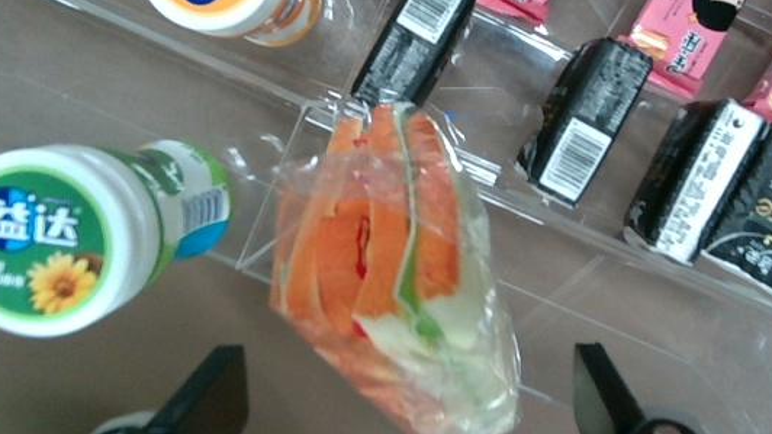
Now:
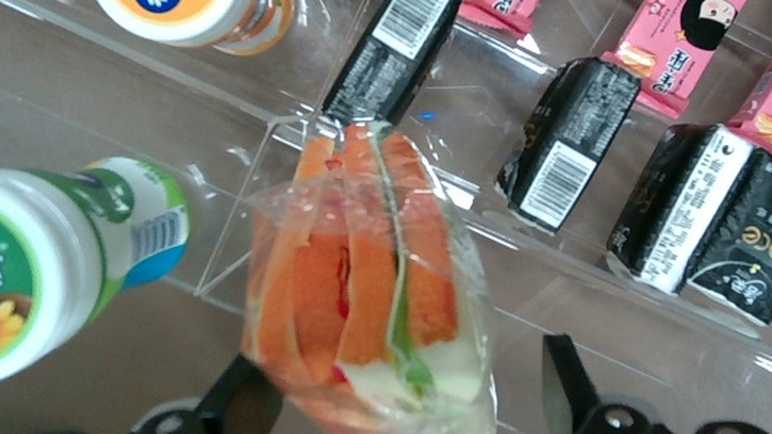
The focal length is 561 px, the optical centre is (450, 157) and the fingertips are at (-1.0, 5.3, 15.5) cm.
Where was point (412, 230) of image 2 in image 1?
[427, 199]
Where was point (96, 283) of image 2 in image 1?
[155, 249]
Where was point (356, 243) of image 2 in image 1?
[376, 212]
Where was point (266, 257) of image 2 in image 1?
[296, 226]
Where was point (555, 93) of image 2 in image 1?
[570, 74]
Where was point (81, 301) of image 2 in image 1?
[143, 264]
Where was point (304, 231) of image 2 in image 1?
[330, 202]
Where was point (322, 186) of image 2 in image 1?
[349, 162]
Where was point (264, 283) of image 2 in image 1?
[293, 249]
